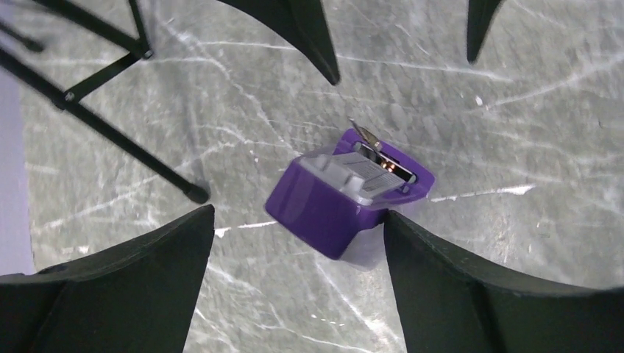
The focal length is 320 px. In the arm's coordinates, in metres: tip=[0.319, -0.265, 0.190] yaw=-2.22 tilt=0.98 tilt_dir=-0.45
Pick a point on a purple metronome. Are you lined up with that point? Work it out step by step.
Purple metronome: at (341, 185)
Where the gripper would land if lowered straight down: (298, 215)
Gap right in the image ≈ 0.020 m
Gap up in the image ≈ 0.014 m
Image right, in the arm's axes = (cos(yaw), sin(yaw)) = (cos(-2.22), sin(-2.22)) = (-0.605, -0.797)
Image up, in the arm's axes = (-sin(yaw), cos(yaw)) = (0.797, -0.605)
Move = gap right * image right + gap up * image up = 0.020 * (-0.605, -0.797) + 0.014 * (0.797, -0.605) = (-0.001, -0.024) m
New position = tip + move = (0.319, -0.265) + (-0.001, -0.024) = (0.318, -0.289) m
Length of the move = sqrt((-0.001)^2 + (-0.024)^2) = 0.024 m
Lined up (within 0.02 m)? 0.024 >= 0.02, so no
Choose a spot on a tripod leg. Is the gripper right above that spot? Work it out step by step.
Tripod leg: at (196, 193)
Where the gripper would land if lowered straight down: (298, 215)
Gap right in the image ≈ -0.168 m
Gap up in the image ≈ 0.013 m
Image right, in the arm's axes = (cos(yaw), sin(yaw)) = (cos(-2.22), sin(-2.22)) = (-0.605, -0.797)
Image up, in the arm's axes = (-sin(yaw), cos(yaw)) = (0.797, -0.605)
Move = gap right * image right + gap up * image up = -0.168 * (-0.605, -0.797) + 0.013 * (0.797, -0.605) = (0.112, 0.126) m
New position = tip + move = (0.319, -0.265) + (0.112, 0.126) = (0.431, -0.139) m
Length of the move = sqrt(0.112^2 + 0.126^2) = 0.169 m
Lined up (within 0.02 m)? 0.169 >= 0.02, so no
